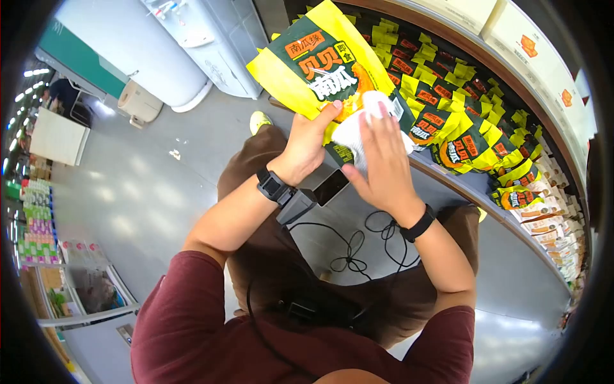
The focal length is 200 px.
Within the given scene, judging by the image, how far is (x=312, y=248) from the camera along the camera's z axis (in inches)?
29.40

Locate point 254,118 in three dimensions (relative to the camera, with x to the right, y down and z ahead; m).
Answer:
(-0.213, -0.287, 0.816)

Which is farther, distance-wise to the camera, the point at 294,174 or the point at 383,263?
the point at 383,263

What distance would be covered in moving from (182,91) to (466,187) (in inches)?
60.56

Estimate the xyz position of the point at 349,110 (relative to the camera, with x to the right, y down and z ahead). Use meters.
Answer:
(0.070, -0.111, 0.279)

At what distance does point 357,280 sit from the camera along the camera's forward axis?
671mm

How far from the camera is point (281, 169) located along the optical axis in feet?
0.97

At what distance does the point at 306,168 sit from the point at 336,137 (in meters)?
0.07

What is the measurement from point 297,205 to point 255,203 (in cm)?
6.4

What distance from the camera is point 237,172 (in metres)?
0.39

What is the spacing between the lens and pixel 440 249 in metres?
0.25

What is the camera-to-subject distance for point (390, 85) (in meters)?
0.28

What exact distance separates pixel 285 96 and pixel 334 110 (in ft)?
0.26

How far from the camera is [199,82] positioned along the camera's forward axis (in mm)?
926

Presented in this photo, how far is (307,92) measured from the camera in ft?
0.89

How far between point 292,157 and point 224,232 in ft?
0.52

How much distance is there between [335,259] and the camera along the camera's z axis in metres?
0.72

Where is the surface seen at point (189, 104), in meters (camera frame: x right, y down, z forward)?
(-0.661, -0.460, 0.941)

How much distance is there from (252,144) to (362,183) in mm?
362
